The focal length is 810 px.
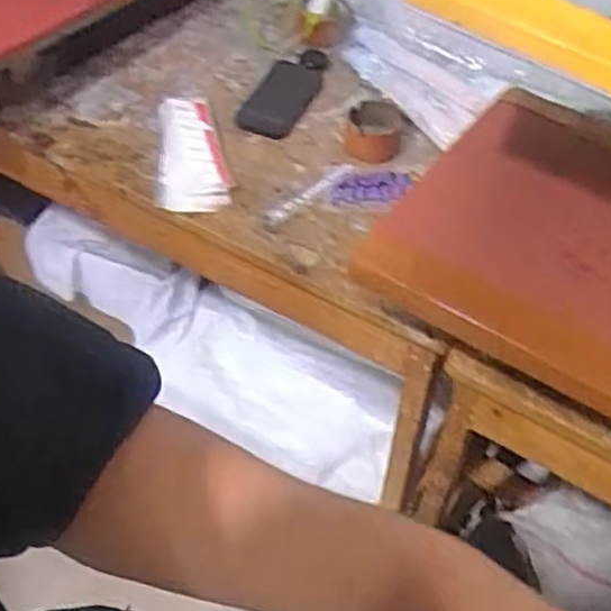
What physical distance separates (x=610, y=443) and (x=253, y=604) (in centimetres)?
56.1

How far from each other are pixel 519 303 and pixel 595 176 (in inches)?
10.69

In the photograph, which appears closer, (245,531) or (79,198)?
(245,531)

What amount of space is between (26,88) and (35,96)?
0.014 m

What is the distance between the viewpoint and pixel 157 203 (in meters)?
1.027

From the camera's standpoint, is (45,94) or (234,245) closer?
(234,245)

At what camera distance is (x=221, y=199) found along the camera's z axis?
102.0cm

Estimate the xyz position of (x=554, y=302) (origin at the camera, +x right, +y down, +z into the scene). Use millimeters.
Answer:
(244, -3, 777)

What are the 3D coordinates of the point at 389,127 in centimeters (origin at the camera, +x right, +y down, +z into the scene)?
(11.6, -24.5, 111.4)

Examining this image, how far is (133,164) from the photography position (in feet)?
3.474

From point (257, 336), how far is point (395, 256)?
0.659 metres

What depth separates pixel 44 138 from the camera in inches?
42.32

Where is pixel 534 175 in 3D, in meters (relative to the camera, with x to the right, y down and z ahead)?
(0.251, -0.142, 0.874)

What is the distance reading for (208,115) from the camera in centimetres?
109.6

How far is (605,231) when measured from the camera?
79.4 cm

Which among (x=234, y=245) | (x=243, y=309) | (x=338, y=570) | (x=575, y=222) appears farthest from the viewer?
(x=243, y=309)

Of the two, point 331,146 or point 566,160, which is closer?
point 566,160

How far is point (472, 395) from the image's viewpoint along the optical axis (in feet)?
3.014

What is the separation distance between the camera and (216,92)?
114.7 centimetres

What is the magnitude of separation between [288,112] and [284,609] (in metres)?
0.867

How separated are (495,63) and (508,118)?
0.232 meters

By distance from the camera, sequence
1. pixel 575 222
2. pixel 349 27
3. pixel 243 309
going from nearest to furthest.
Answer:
1. pixel 575 222
2. pixel 349 27
3. pixel 243 309

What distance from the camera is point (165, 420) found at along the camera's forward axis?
429 mm
